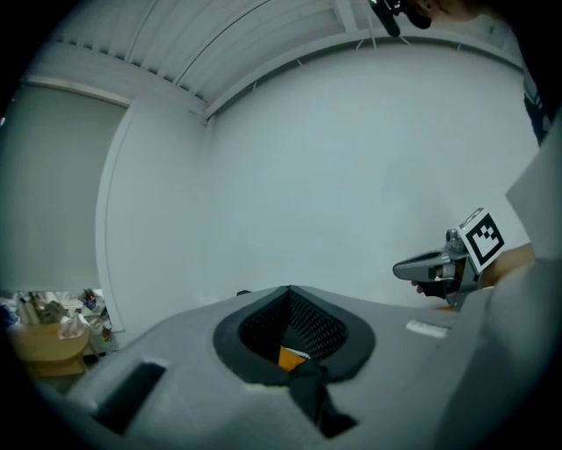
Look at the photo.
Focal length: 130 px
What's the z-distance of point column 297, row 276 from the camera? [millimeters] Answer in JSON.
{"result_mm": 768}
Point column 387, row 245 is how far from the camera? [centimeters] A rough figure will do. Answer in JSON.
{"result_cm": 53}
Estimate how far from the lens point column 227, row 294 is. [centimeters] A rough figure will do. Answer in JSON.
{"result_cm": 109}
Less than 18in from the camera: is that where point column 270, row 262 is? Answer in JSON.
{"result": false}
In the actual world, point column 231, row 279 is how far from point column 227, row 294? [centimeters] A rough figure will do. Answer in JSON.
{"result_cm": 19}
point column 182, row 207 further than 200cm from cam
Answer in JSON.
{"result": false}
